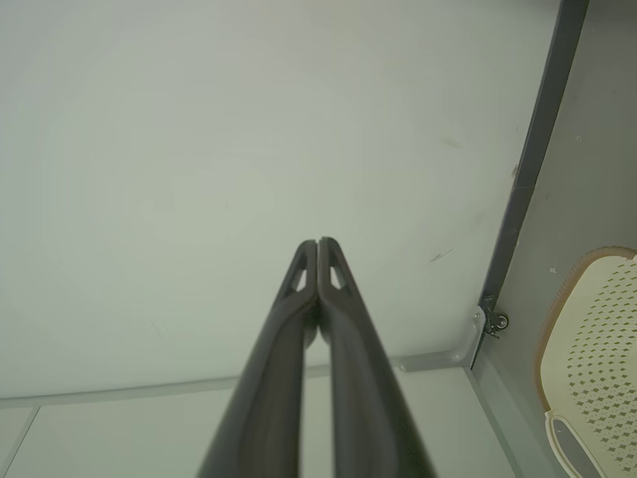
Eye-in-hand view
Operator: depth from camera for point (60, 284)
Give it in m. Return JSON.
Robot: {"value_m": 0.618}
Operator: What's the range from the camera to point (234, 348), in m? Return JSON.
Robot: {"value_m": 0.799}
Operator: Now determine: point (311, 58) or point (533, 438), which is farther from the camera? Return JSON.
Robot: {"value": "point (533, 438)"}
